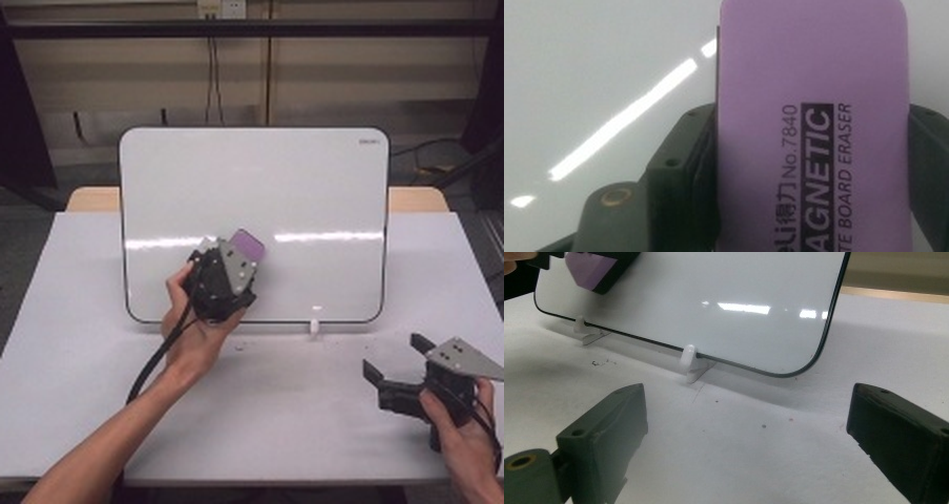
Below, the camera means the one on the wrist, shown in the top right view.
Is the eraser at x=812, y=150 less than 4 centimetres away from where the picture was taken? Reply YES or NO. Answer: NO.
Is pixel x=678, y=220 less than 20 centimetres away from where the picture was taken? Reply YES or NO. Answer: YES.
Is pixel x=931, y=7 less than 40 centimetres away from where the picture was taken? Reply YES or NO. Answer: YES.
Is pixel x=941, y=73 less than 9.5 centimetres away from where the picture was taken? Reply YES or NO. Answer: NO.
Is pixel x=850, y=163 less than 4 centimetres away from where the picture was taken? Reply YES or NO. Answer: NO.
